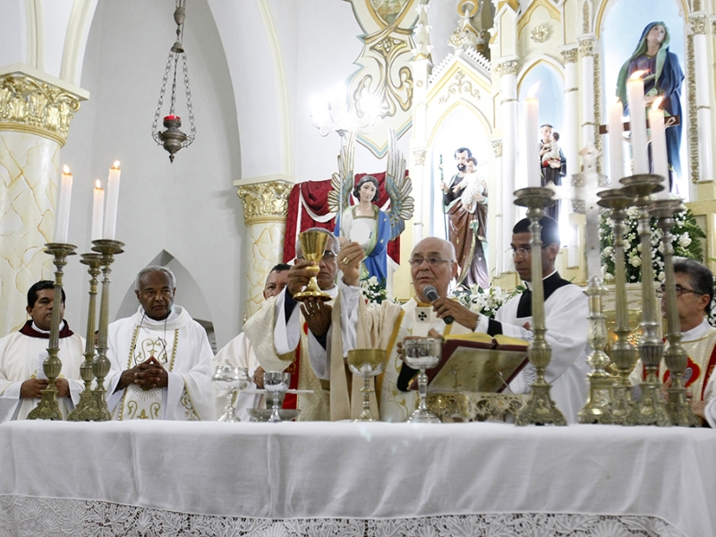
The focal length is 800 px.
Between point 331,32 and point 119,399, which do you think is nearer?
point 119,399

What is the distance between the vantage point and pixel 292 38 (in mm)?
11211

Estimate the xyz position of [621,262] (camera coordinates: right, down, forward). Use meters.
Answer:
(0.85, -0.02, 2.57)

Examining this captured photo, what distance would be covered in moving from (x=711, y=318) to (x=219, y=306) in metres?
7.41

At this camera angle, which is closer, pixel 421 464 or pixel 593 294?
pixel 421 464

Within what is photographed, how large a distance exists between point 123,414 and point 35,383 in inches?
24.4

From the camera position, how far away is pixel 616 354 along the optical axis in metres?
2.44

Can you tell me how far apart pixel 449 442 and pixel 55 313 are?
82.0 inches

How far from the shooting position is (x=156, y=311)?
207 inches

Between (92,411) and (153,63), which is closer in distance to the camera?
(92,411)

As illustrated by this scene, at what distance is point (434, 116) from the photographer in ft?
29.8

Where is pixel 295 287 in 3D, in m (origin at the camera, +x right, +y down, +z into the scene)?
(-0.27, 0.08, 3.43)

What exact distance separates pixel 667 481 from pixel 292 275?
1856mm

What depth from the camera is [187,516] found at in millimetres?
2311

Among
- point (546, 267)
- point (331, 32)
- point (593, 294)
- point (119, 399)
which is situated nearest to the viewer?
point (593, 294)

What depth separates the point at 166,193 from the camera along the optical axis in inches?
477

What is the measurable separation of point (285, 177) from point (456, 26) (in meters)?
2.94

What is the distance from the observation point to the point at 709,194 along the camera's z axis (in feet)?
24.3

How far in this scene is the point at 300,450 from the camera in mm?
2221

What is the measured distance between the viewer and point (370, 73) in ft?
34.9

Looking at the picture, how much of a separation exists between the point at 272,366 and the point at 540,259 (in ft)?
5.24

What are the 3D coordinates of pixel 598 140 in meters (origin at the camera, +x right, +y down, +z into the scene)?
(2.45, -1.30, 8.12)

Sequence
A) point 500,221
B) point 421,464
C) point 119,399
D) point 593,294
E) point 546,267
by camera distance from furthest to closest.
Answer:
1. point 500,221
2. point 119,399
3. point 546,267
4. point 593,294
5. point 421,464
